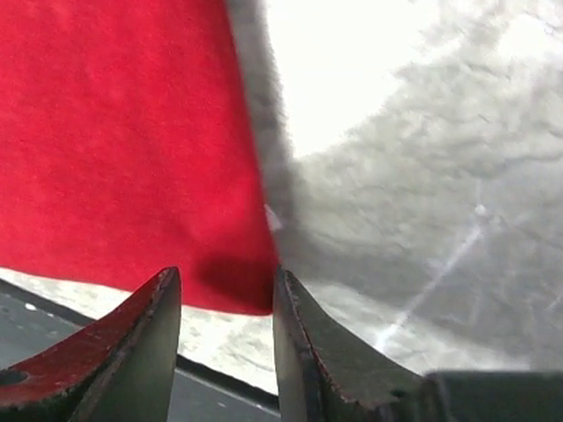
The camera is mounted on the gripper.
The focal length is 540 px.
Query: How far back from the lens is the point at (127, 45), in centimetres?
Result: The point at (127, 45) sits about 13.7cm away.
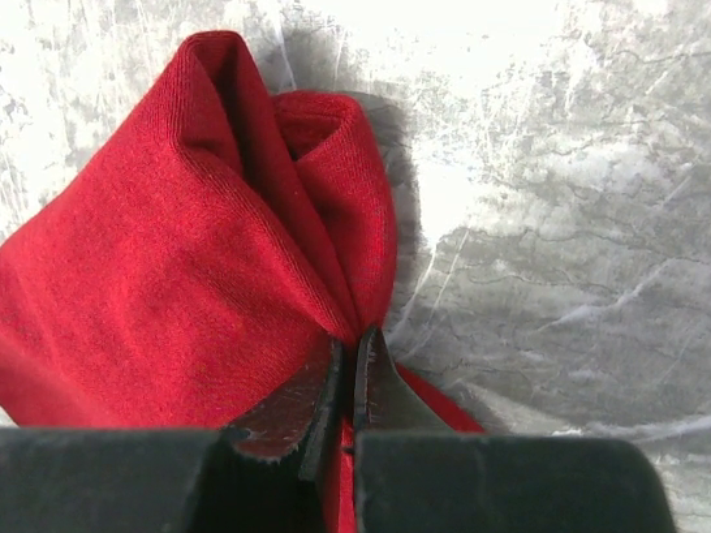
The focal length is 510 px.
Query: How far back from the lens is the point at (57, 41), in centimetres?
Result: The point at (57, 41) sits about 16.8cm away.
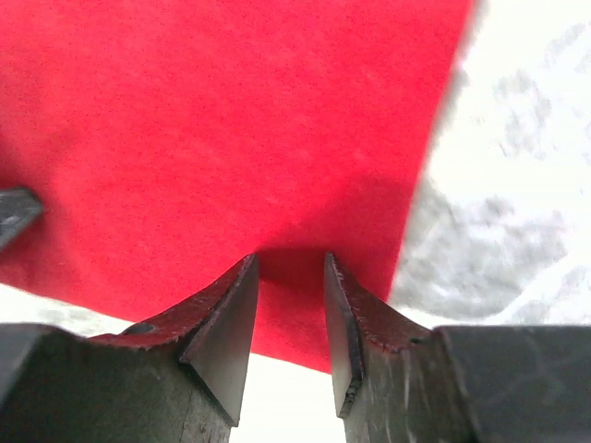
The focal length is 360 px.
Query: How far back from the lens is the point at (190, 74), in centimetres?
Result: The point at (190, 74) sits about 13.3cm away.
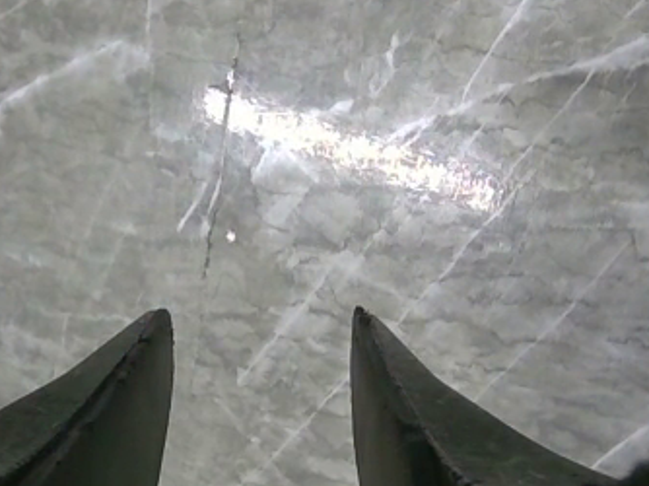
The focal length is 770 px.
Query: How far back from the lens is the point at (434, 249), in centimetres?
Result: The point at (434, 249) sits about 23.9cm away.
